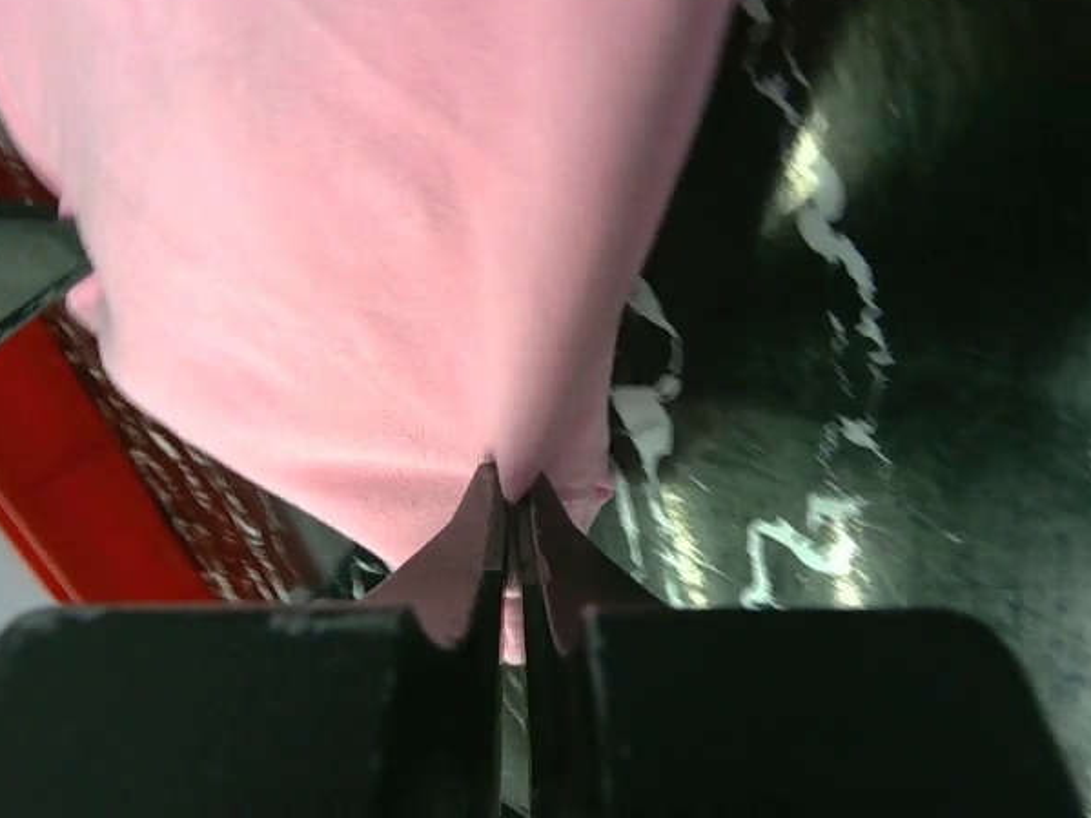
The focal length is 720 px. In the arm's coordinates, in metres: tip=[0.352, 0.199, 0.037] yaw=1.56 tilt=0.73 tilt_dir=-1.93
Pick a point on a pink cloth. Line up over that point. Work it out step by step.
Pink cloth: at (365, 175)
Going straight down, the gripper lands at: (560, 440)
Gap right in the picture: about -0.052 m
Gap up in the picture: about 0.049 m
Picture right, in the arm's axes = (cos(yaw), sin(yaw)) = (cos(1.56), sin(1.56)) = (0.011, 1.000)
Picture up, in the arm's axes = (-sin(yaw), cos(yaw)) = (-1.000, 0.011)
Move = gap right * picture right + gap up * picture up = -0.052 * (0.011, 1.000) + 0.049 * (-1.000, 0.011) = (-0.050, -0.051) m
New position = tip + move = (0.352, 0.199) + (-0.050, -0.051) = (0.302, 0.148) m
Length of the move = sqrt((-0.050)^2 + (-0.051)^2) = 0.071 m
Lined up before moving (within 0.02 m)? 0.071 >= 0.02, so no
